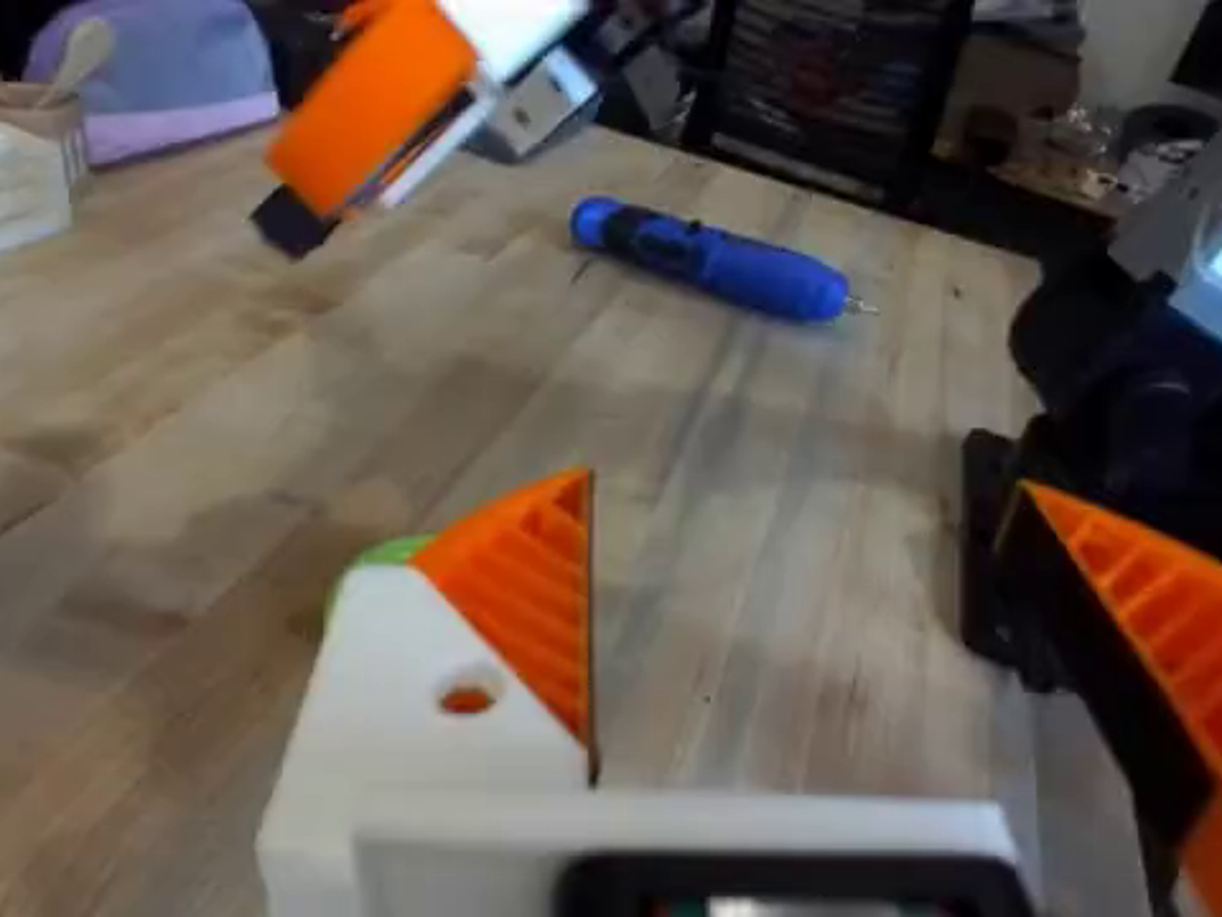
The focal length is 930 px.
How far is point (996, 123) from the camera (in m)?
1.681
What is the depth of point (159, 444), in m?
0.436
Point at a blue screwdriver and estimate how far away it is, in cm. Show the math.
Location: (716, 255)
Endpoints: (568, 218), (865, 310)
Size in pixels = sqrt((865 - 568)**2 + (310 - 218)**2) = 311 px
Physical size ~ 23.8 cm
Distance from the camera = focal length * physical size / size in pixels = 930 * 23.8 / 311 = 71.2 cm
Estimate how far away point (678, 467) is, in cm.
50.1
